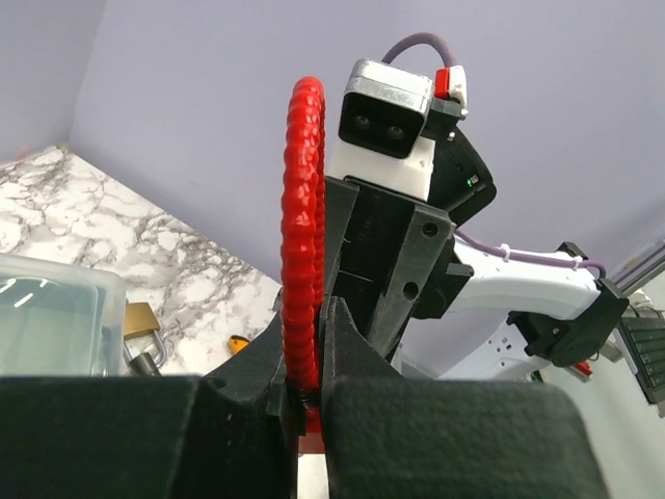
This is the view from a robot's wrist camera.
At what distance from the camera does pixel x=555, y=48 appear?

The range from the camera to pixel x=555, y=48 is 613 mm.

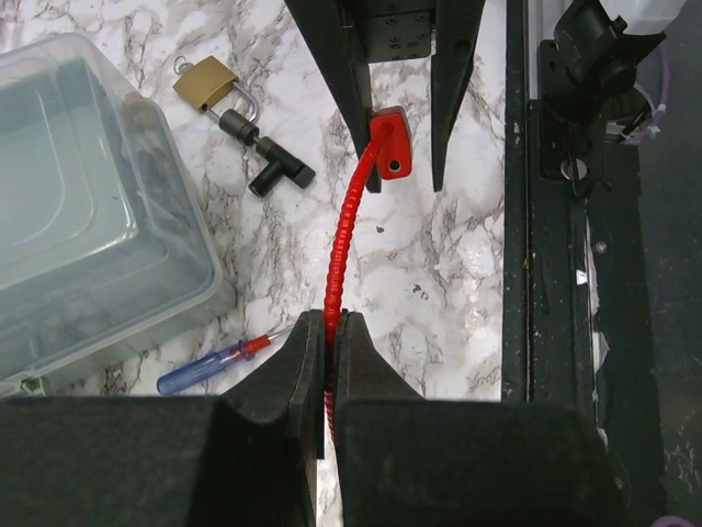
At what distance from the camera does pixel x=556, y=271 appear?

The range from the camera to pixel x=556, y=271 is 472 mm.

